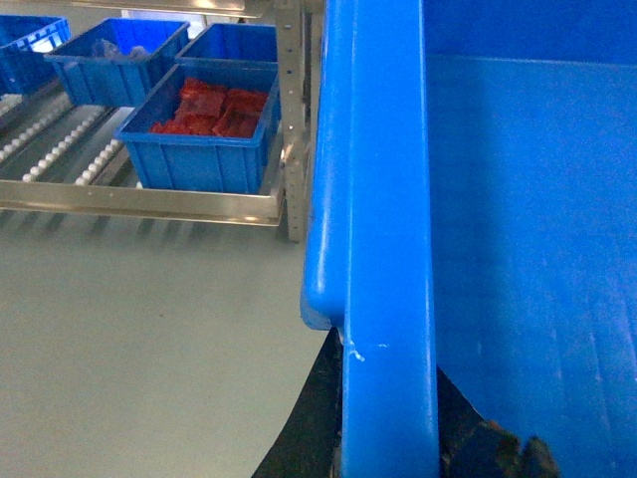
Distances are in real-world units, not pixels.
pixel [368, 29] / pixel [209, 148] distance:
103 centimetres.
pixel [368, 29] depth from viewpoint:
8 centimetres.
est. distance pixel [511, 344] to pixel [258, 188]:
98 centimetres.
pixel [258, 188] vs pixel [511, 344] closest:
Pixel [511, 344].
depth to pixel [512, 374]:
21 centimetres.
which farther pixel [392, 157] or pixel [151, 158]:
Pixel [151, 158].
